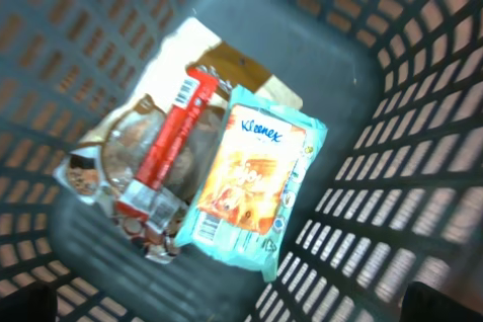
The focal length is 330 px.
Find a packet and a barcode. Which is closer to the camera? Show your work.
Packet: at (272, 138), depth ≈ 21.6 cm
Barcode: at (191, 82), depth ≈ 32.5 cm
Compare the depths: 21.6 < 32.5
Answer: packet
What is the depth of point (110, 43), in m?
0.283
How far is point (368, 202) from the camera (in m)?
0.234
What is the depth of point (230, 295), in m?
0.342
